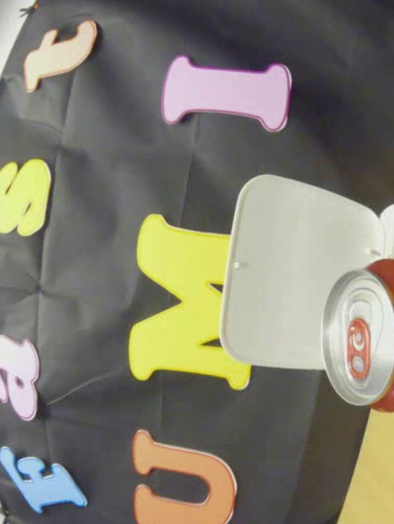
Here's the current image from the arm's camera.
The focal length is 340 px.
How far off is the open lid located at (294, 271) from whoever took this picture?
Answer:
around 32.3 centimetres
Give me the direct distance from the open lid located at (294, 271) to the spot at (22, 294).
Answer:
around 75.2 centimetres
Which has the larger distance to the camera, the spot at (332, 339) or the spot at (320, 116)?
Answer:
the spot at (320, 116)
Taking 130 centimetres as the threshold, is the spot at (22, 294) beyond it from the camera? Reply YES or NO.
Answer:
NO
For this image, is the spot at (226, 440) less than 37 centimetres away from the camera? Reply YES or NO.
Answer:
NO
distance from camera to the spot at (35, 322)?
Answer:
around 72.8 centimetres
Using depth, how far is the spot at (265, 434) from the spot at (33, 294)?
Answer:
around 72.6 centimetres
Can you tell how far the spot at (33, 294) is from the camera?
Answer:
around 72.7 centimetres
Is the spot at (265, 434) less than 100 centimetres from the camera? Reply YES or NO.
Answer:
YES
